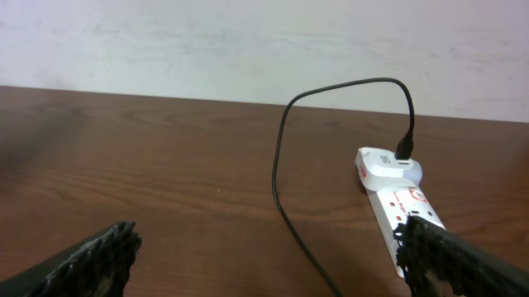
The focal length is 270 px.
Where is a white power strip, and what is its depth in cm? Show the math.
Location: (390, 176)
Endpoints: (375, 215), (425, 195)
Apparent size = √((425 - 375)² + (215 - 195)²) = 54 px
Actual size ≈ 6.3 cm
Depth = focal length × actual size / apparent size = 270 × 6.3 / 54 = 31.5 cm
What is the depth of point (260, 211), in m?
0.327
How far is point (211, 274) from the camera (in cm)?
25.5
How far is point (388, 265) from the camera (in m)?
0.267
